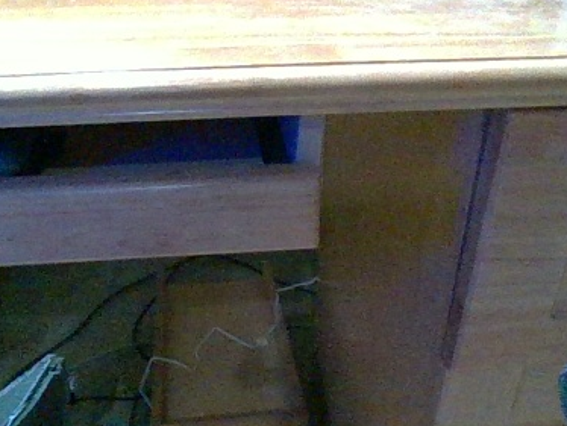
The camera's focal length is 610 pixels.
if the hand moves 9.2 centimeters straight ahead, does it still fall short of the shallow pull-out tray at column 49, row 219
Yes.
how much to nudge the hand left or right for the shallow pull-out tray at column 49, row 219
Left by 12.2 centimeters.
